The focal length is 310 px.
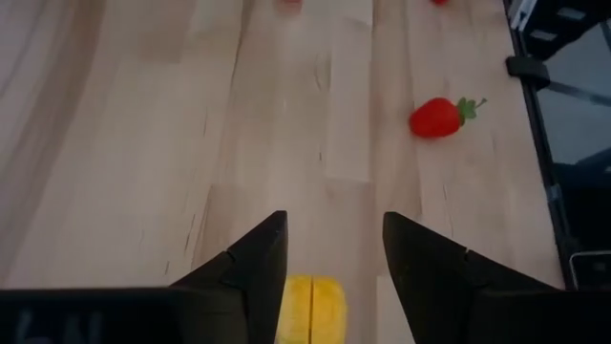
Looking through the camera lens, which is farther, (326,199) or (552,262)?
(552,262)

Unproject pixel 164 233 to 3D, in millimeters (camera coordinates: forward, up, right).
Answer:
(224, -43, -104)

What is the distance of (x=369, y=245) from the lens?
26.0cm

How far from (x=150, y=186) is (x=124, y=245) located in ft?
0.147

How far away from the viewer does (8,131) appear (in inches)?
8.73

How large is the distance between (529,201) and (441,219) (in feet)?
0.369

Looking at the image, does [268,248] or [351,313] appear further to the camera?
[351,313]

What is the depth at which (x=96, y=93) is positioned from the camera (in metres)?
0.247

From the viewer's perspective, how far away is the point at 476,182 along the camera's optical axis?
1.014ft

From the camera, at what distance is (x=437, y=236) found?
8.4 cm

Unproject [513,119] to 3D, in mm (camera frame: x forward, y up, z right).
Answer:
(353, 64, 237)

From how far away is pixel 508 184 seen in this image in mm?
319

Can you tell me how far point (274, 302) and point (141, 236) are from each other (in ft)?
0.579

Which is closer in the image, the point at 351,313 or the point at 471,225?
the point at 351,313

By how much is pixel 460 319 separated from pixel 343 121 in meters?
0.246

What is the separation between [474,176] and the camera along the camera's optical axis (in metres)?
0.312

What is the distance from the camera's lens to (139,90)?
0.256 m
